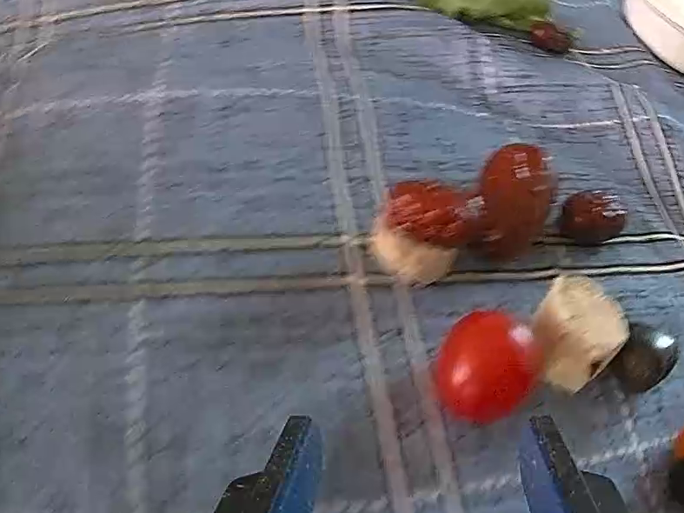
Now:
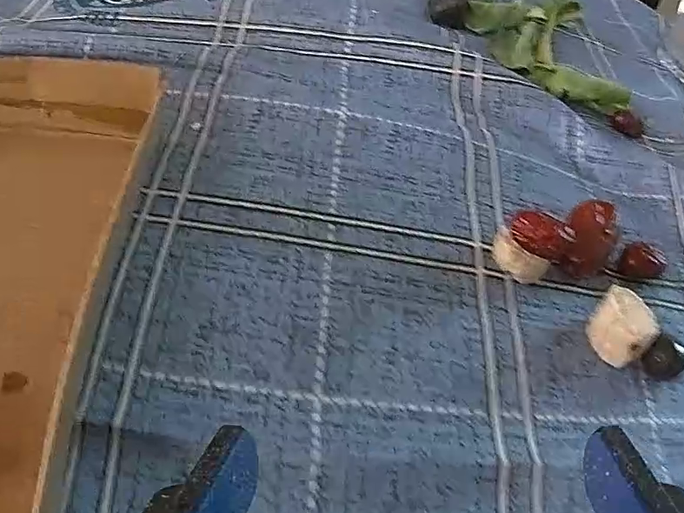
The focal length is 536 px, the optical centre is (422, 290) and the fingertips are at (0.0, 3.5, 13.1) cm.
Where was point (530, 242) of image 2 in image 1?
[422, 229]
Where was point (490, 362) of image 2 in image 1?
[383, 419]
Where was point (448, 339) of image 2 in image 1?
[314, 398]
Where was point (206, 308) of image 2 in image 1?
out of view
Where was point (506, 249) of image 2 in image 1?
[389, 243]
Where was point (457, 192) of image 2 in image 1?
[315, 169]
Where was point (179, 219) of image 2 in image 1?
out of view
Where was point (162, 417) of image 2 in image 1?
out of view
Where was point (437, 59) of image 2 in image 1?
[289, 0]
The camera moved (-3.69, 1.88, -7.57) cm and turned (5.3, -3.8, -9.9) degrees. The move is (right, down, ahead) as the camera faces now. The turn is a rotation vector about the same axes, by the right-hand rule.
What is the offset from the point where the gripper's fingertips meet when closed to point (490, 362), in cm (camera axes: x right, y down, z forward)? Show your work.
In image 1: (383, 419)
Lens distortion: small
Without the rotation = (383, 419) rotated by (-5.3, 3.8, 9.9) degrees = (392, 466)
Shift in y = 466 − 362 = 104 px
Pixels from centre = 466 − 290 = 176 px
Depth = (focal length × move down − pixels from centre × move ahead) ÷ shift = (536 × 1.88 − 176 × (-7.57)) ÷ 104 = (1007.68 − (-1332.32)) ÷ 104 = 2340 ÷ 104 = 22.5 cm
Right of the camera = (x − centre x) × depth ÷ focal length = (490 − 422) × 22.5 ÷ 536 = 2.9 cm
Down from the camera = (y − centre y) × depth ÷ focal length = (362 − 290) × 22.5 ÷ 536 = 3.0 cm
From the fingertips = (right, down, depth) − fingertips = (2.9, 3.0, 22.5) − (0.0, 3.5, 13.1) = (2.9, -0.5, 9.4) cm
Would the fingertips close on that exact spot? no
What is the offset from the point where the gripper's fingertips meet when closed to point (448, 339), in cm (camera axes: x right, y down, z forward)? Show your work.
In image 1: (314, 398)
Lens distortion: small
Without the rotation = (314, 398) rotated by (-5.3, 3.8, 9.9) degrees = (327, 431)
Shift in x = 327 − 448 = -121 px
Pixels from centre = 327 − 422 = -95 px
Depth = (focal length × move right − pixels from centre × move ahead) ÷ shift = (536 × (-3.69) − (-95) × (-7.57)) ÷ (-121) = (-1977.84 − 719.15) ÷ (-121) = -2696.99 ÷ (-121) = 22.3 cm
Right of the camera = (x − centre x) × depth ÷ focal length = (448 − 422) × 22.3 ÷ 536 = 1.1 cm
Down from the camera = (y − centre y) × depth ÷ focal length = (339 − 290) × 22.3 ÷ 536 = 2.0 cm
From the fingertips = (right, down, depth) − fingertips = (1.1, 2.0, 22.3) − (0.0, 3.5, 13.1) = (1.1, -1.5, 9.2) cm
Would the fingertips close on that exact spot? no
